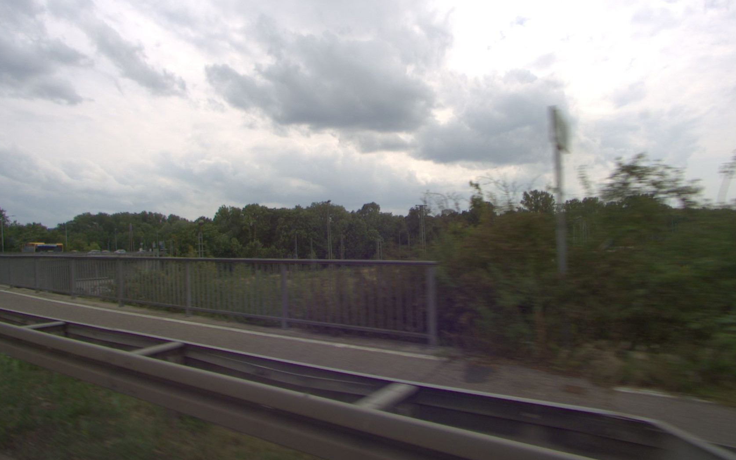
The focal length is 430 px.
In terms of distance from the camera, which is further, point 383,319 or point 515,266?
point 383,319

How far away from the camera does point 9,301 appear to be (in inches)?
400

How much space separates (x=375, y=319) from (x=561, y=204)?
9.10ft

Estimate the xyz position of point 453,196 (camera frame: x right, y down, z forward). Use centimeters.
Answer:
(194, -74, 984)

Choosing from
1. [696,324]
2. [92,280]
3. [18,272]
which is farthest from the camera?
[18,272]

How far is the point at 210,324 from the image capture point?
7.10 metres

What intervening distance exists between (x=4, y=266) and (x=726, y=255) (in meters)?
17.9

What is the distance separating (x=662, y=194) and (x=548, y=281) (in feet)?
5.49

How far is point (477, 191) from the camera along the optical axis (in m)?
10.9

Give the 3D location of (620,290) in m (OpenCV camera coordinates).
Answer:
(2.56, 0.59, 4.34)

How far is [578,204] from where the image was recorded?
5.23 m

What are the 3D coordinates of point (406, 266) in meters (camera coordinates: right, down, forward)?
(0.47, 0.41, 5.16)

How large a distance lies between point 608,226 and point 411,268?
2420 millimetres

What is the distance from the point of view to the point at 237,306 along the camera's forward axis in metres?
7.28

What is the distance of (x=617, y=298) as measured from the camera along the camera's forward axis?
14.2 ft

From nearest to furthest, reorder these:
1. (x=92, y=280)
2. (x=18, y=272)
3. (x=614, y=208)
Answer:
(x=614, y=208)
(x=92, y=280)
(x=18, y=272)

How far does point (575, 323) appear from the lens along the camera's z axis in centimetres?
423

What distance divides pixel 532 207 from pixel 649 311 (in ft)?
23.5

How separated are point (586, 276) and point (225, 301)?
540cm

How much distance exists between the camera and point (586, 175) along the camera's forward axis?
4.96m

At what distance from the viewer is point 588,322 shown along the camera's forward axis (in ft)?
13.6

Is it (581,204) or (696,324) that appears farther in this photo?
(581,204)
